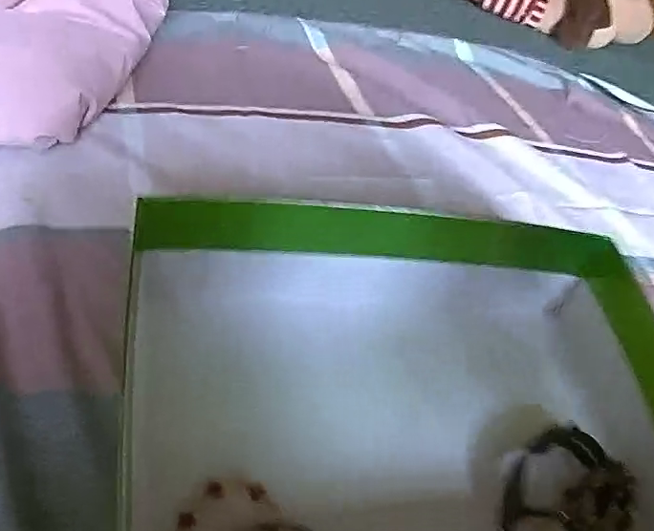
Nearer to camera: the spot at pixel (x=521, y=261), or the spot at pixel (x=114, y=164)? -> The spot at pixel (x=521, y=261) is nearer.
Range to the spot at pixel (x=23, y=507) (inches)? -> Roughly 8.5 inches from the viewpoint.
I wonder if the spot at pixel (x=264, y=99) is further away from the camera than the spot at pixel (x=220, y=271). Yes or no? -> Yes
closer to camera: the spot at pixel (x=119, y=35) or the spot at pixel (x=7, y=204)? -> The spot at pixel (x=7, y=204) is the nearer one.
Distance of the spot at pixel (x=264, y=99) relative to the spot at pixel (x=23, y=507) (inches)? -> Around 15.3 inches, point to point.
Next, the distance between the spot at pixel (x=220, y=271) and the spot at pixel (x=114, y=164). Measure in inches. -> Around 6.1 inches, point to point.
